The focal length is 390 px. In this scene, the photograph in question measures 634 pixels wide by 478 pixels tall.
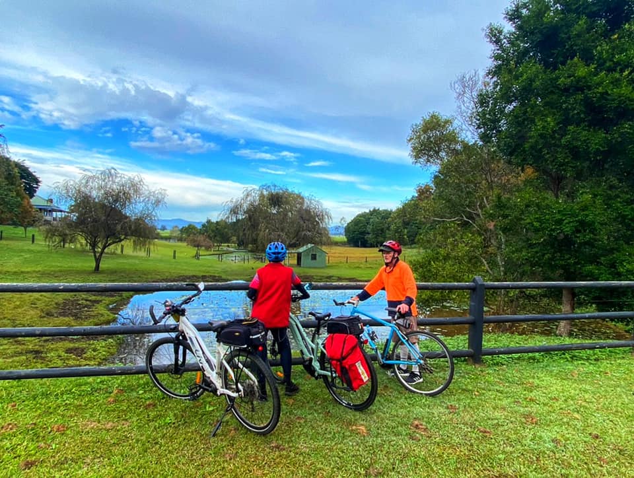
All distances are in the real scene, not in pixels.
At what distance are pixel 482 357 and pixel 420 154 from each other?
16.9m

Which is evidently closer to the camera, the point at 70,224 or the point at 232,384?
the point at 232,384

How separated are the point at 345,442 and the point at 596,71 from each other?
15.9 m

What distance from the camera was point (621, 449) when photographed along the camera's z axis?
3.20 m

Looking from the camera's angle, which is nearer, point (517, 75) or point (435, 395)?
point (435, 395)

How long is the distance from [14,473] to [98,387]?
146 centimetres

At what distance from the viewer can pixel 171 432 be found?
10.8ft

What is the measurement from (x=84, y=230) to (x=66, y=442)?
26893mm

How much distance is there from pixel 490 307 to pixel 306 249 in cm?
1819

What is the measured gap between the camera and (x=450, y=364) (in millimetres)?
4270

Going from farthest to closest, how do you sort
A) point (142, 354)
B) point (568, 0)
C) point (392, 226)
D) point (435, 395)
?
point (392, 226) → point (568, 0) → point (142, 354) → point (435, 395)

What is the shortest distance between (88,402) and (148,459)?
4.30 ft

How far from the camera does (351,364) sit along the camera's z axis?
3.60 m

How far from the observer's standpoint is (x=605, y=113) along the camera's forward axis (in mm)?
13219

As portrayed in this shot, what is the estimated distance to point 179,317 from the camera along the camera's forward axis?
382cm

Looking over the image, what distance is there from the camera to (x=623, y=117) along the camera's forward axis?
13.1 meters

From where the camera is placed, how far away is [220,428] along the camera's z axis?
339 cm

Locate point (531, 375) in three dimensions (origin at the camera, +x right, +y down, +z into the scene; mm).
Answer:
(2680, 1706, 4887)

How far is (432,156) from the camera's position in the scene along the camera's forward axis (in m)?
20.8

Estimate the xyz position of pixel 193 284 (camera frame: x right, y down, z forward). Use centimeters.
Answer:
(-130, 48, 413)

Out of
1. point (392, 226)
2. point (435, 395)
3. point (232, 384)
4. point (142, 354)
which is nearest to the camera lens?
point (232, 384)

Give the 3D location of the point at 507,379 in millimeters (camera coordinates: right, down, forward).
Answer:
(2288, 1693, 4691)

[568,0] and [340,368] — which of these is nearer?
[340,368]
